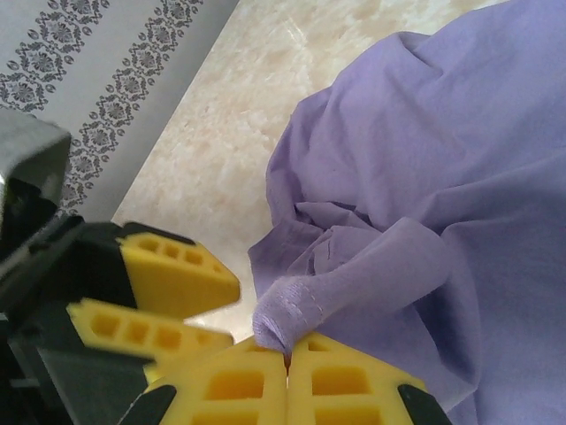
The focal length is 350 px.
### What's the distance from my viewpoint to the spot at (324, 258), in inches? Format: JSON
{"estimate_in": 9.8}

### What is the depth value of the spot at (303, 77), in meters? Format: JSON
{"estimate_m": 0.470}

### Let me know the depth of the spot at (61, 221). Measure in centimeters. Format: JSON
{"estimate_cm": 18.1}

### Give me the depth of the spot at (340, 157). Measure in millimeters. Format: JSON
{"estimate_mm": 337}

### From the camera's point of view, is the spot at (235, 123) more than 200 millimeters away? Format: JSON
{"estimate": true}

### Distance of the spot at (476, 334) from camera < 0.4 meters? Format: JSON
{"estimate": true}

